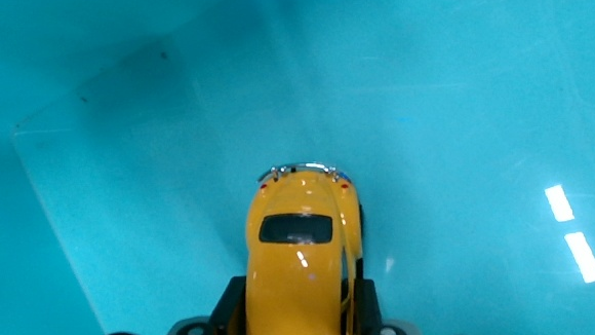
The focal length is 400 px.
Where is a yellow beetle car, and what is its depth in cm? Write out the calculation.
Position in the image: (304, 229)
Edge pixels: (246, 282), (353, 282)
Span in the image = 353 - 246 = 107 px
Physical span ~ 3.8 cm
Depth = focal length * physical span / span in the image = 400 * 3.8 / 107 = 14.2 cm
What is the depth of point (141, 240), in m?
0.199
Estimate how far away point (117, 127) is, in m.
0.192
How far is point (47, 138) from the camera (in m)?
0.202
